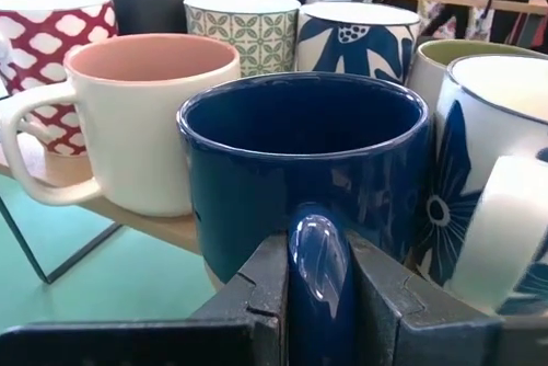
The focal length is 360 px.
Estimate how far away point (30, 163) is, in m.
0.266
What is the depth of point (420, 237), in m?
0.166
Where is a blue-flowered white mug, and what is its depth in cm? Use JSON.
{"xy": [353, 34], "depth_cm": 21.5}
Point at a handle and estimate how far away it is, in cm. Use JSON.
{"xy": [53, 94], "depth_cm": 17.3}
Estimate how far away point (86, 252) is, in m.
0.394
